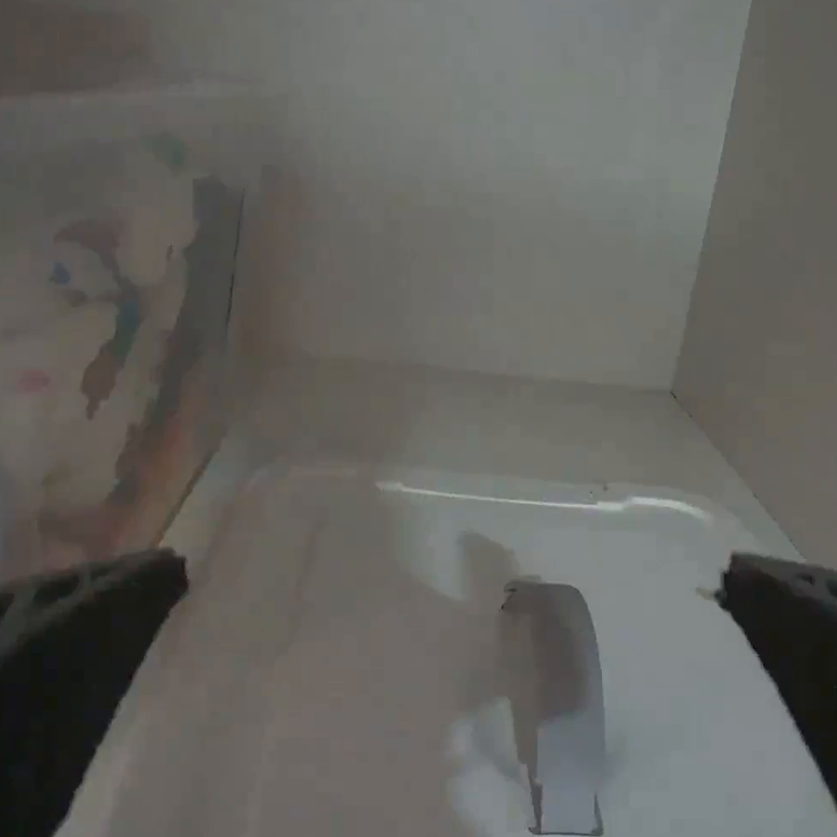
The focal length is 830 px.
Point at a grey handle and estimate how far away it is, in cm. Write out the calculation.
Pixel: (551, 609)
Edges: (543, 582), (578, 835)
Size in the image = sqrt((578 - 543)**2 + (835 - 582)**2) = 255 px
Real size ~ 9.5 cm
Depth = focal length * real size / size in the image = 830 * 9.5 / 255 = 30.9 cm
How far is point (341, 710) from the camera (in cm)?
31.2
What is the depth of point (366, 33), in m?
0.650
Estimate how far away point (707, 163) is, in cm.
69.8
